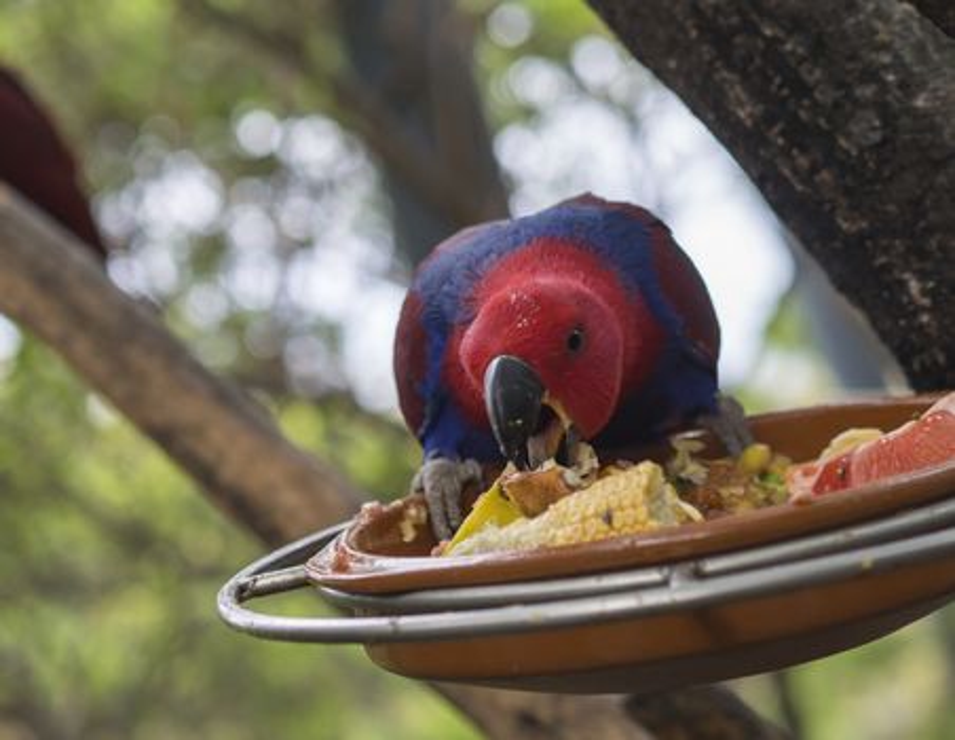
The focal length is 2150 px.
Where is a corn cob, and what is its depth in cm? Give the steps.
Location: (592, 514)
Edges: (448, 552), (675, 493)
Span in pixels = sqrt((675 - 448)^2 + (552 - 493)^2) = 235 px
Real span: about 6.8 cm
Distance from the camera = focal length * real span / span in pixels = 2150 * 6.8 / 235 = 62.2 cm
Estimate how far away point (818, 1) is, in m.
0.75
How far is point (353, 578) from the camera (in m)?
0.61
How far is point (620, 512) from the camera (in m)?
0.62
